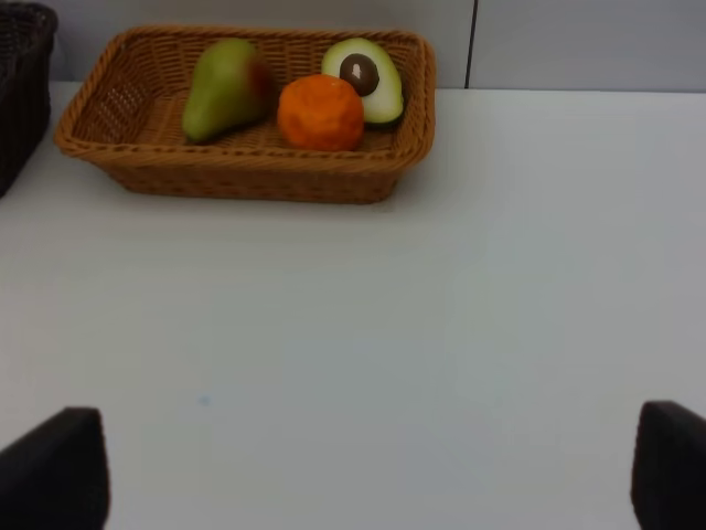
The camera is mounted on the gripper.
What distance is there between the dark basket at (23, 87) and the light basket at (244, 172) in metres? 0.203 m
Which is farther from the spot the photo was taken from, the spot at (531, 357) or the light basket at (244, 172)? The light basket at (244, 172)
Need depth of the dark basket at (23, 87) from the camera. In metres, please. 0.554 m
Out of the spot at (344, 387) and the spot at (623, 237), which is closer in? The spot at (344, 387)
